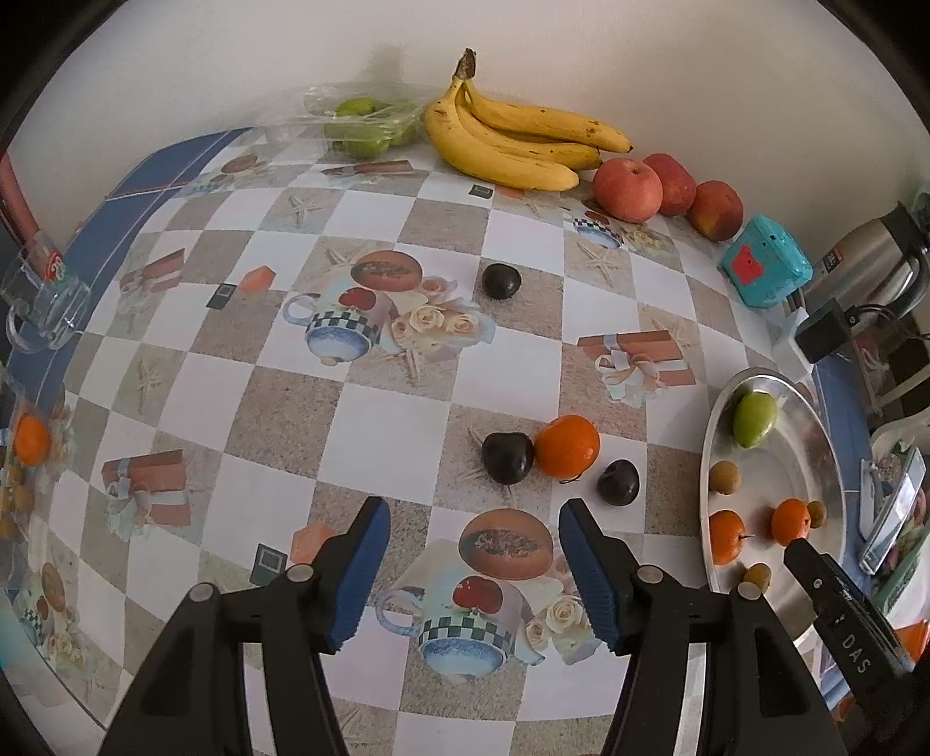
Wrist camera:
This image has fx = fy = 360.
> If a card slides sideways across the lens and the orange seen at column 567, row 445 is still visible after the green fruit seen at column 757, row 410 is hidden, which side did the card come from, right or left?
(a) left
(b) right
b
> Camera's view: is leftward or rightward the way to push the orange seen at column 567, row 445 so it ends up touching the green fruit seen at column 757, row 410?
(a) rightward
(b) leftward
a
